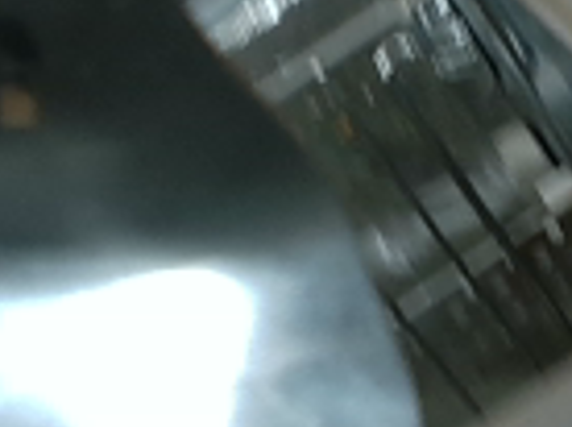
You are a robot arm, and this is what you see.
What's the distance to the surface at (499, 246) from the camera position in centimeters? Roughly 34.3 cm.
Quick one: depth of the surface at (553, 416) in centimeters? Roughly 18.0 cm.
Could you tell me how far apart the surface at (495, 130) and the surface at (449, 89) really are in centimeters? Roughly 1.8 cm.
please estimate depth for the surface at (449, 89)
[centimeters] Roughly 32.6 cm.
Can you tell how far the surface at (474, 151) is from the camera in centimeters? Roughly 33.6 cm.
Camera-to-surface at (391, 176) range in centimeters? Roughly 33.4 cm.
